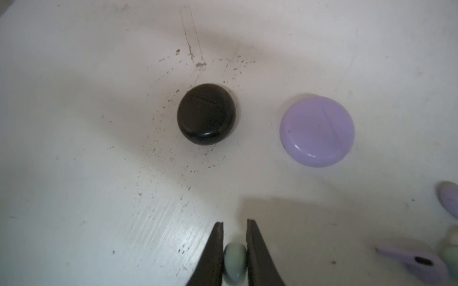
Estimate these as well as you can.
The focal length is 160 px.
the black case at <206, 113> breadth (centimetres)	4.8
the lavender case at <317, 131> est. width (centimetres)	4.8
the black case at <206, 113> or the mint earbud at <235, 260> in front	mint earbud
